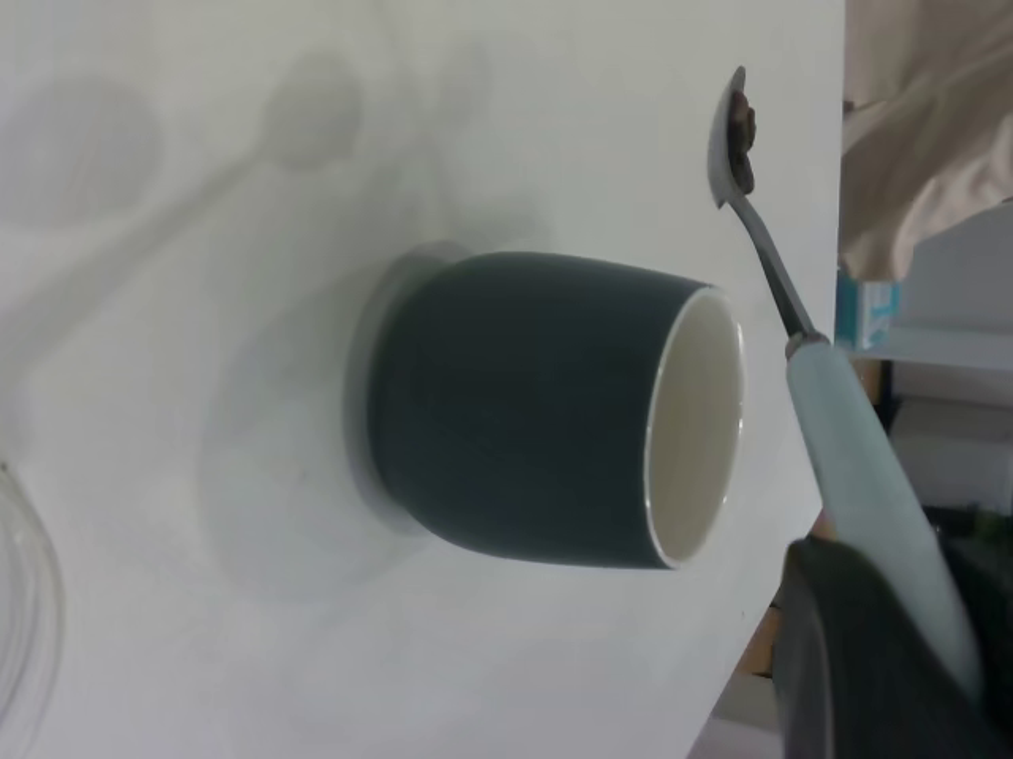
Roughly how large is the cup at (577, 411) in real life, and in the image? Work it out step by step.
Physical size: about 11.8 cm
Endpoints: (369, 388), (740, 429)
Size in the image = sqrt((740 - 369)^2 + (429 - 388)^2) = 373 px
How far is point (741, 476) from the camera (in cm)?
65.6
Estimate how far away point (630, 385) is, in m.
0.244
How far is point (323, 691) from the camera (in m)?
0.292
